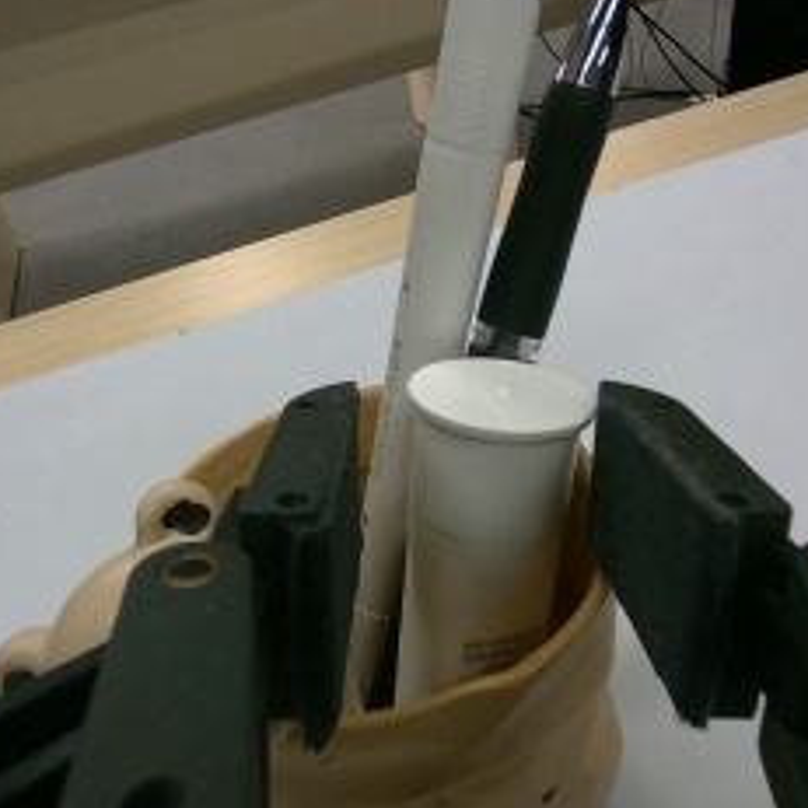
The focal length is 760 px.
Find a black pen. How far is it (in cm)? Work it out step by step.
Location: (550, 183)
Edges: (527, 158), (590, 178)
Apparent span = √((590 - 527)² + (178 - 158)²) = 66 px
True span ≈ 1.0 cm
Distance = focal length × true span / apparent span = 760 × 1.0 / 66 = 11.5 cm
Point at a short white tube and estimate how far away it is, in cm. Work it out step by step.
Location: (491, 512)
Edges: (407, 529), (561, 537)
Apparent span = √((561 - 407)² + (537 - 529)²) = 154 px
True span ≈ 2.0 cm
Distance = focal length × true span / apparent span = 760 × 2.0 / 154 = 9.9 cm
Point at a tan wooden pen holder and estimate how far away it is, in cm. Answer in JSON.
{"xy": [445, 743], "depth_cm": 10.0}
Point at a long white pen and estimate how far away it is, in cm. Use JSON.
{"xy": [456, 218], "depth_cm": 11.5}
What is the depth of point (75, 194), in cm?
223.4
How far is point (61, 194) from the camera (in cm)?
224.9
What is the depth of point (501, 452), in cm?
8.8
